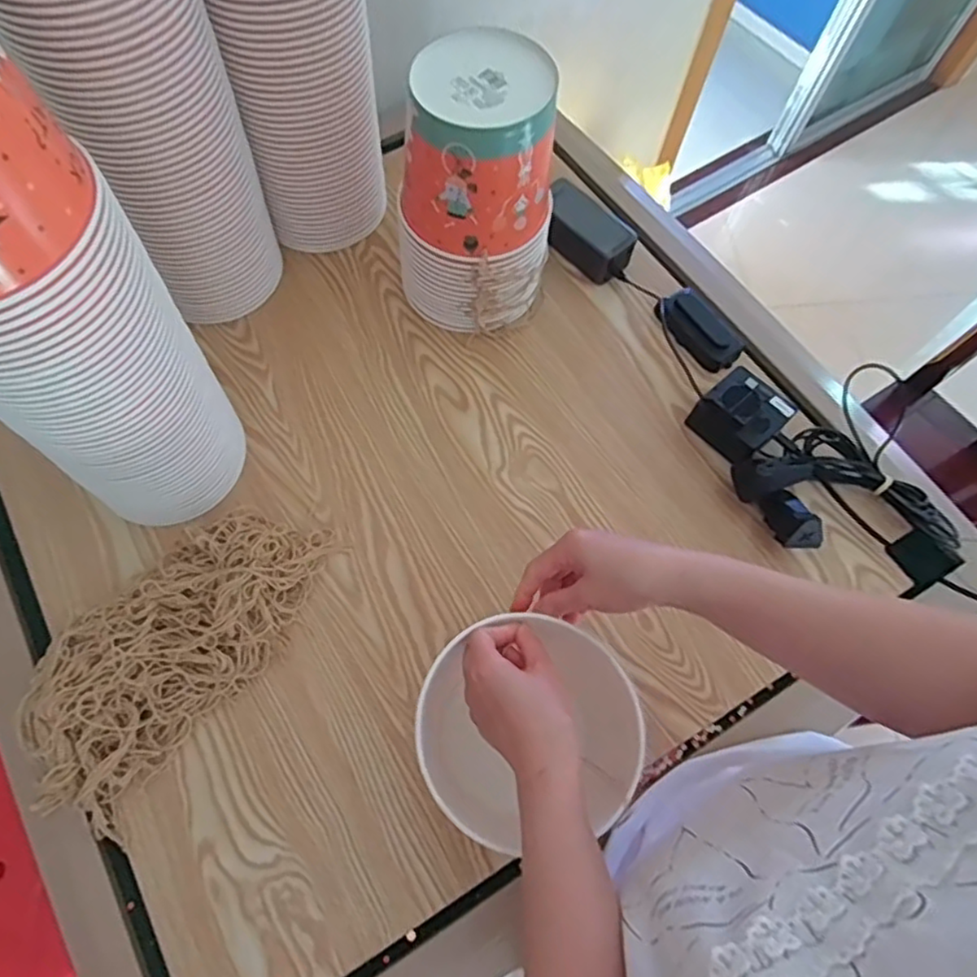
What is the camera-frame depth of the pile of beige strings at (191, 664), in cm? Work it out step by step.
Edge pixels: (288, 525), (39, 806)
True size across the line of sight ≈ 34.6 cm
Size in pixels = √((288 − 39)² + (806 − 525)²) = 375 px
Focal length ≈ 640 px
Depth = focal length × true size / size in pixels = 640 × 34.6 / 375 = 59.1 cm
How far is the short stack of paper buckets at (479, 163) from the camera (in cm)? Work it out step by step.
Edge pixels: (485, 28), (468, 333)
True size across the line of sight ≈ 31.6 cm
Size in pixels = √((485 − 468)² + (333 − 28)²) = 305 px
Depth = focal length × true size / size in pixels = 640 × 31.6 / 305 = 66.3 cm
